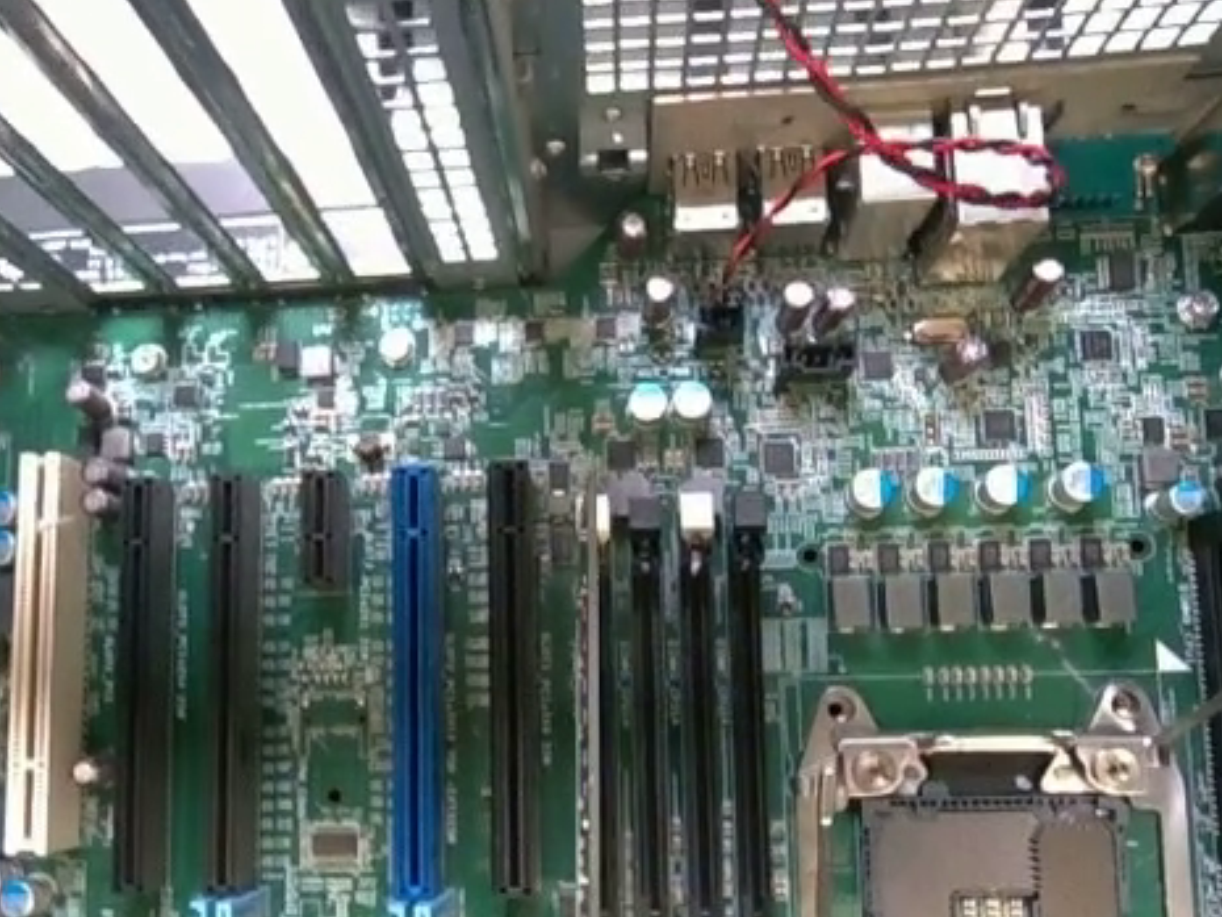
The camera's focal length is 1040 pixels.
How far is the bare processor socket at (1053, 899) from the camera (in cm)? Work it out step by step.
True size ≈ 7.7 cm
Endpoints: (801, 901), (1195, 898)
Size in the image = √((1195 - 801)² + (901 - 898)²) = 394 px
Depth = focal length × true size / size in the image = 1040 × 7.7 / 394 = 20.3 cm
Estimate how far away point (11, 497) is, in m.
0.232
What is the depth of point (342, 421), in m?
0.234
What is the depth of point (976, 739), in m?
0.206
